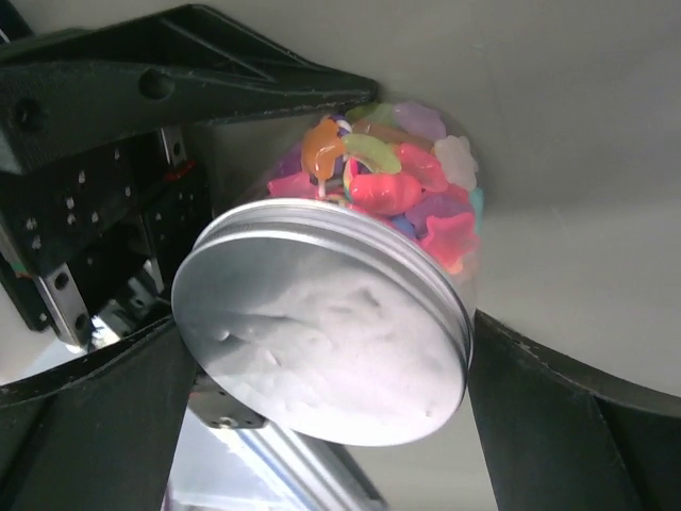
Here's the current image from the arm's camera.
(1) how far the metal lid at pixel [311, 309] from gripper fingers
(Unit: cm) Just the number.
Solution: 5.0
